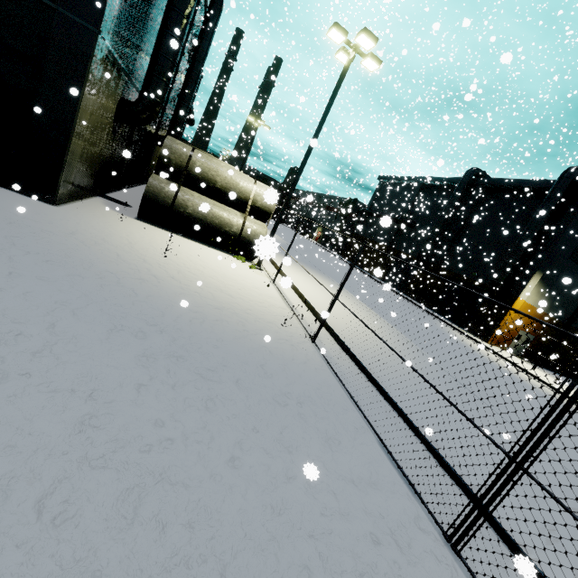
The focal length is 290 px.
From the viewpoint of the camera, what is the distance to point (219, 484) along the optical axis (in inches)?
122

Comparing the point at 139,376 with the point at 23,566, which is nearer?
the point at 23,566

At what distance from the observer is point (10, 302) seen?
423 cm

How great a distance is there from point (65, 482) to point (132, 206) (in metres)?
14.2

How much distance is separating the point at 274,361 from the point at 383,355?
478 centimetres

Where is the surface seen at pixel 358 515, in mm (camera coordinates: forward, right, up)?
(3492, 835, -2734)

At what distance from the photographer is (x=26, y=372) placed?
3299mm

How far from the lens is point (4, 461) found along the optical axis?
2436mm

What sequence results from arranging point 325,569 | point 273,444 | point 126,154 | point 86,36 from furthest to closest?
point 86,36
point 126,154
point 273,444
point 325,569

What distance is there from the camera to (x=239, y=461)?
347 centimetres

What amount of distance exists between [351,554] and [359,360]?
5908 millimetres

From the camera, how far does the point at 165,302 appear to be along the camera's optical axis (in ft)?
20.9

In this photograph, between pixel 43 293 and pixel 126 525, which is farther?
pixel 43 293

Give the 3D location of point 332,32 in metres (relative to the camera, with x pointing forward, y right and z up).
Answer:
(11.26, 1.71, 9.97)

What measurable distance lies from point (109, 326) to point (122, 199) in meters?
12.6

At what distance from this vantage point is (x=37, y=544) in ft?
6.81

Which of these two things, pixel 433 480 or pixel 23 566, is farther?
pixel 433 480

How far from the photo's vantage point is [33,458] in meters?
2.55

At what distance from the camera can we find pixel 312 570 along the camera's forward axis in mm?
2713

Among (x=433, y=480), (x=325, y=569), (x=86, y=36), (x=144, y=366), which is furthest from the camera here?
(x=86, y=36)

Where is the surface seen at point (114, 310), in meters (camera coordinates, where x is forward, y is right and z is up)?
(5.22, -3.16, -0.38)

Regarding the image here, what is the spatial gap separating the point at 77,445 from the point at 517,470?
4.77 meters

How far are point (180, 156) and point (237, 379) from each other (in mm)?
11377
